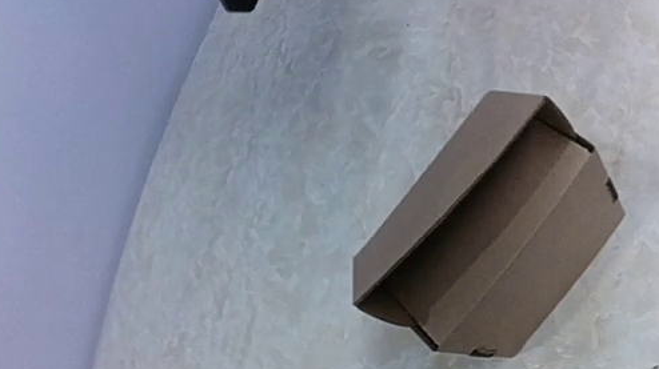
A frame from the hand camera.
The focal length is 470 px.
- What distance separates the box from the camera in cm?
= 19.2
- Does the width of the box exceed 6 centimeters?
= yes
